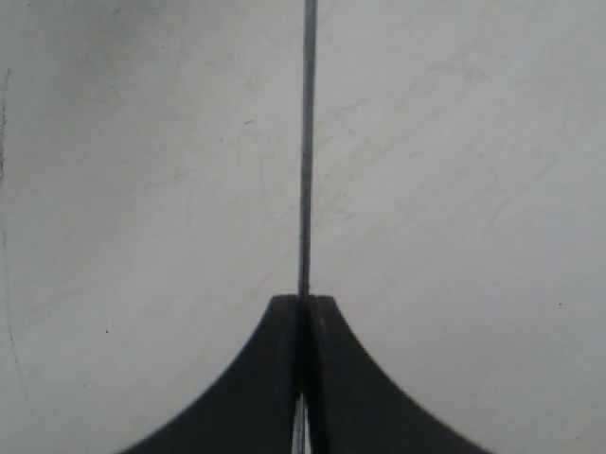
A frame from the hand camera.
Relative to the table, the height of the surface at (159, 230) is 0.0 centimetres.
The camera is 20.9 centimetres above the table.
